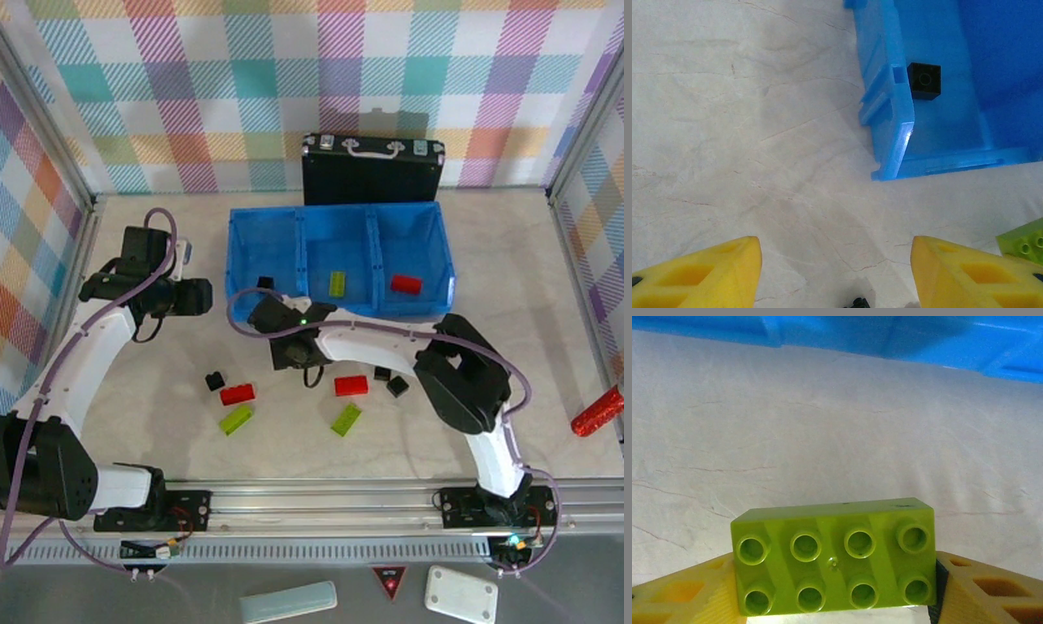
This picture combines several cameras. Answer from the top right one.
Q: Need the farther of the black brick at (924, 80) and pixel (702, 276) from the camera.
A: the black brick at (924, 80)
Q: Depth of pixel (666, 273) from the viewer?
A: 6.5cm
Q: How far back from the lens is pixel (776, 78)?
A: 26.7cm
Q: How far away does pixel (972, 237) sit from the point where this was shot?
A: 26.7cm
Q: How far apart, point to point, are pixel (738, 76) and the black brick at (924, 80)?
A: 19.3cm
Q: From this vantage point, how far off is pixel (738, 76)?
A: 26.3cm
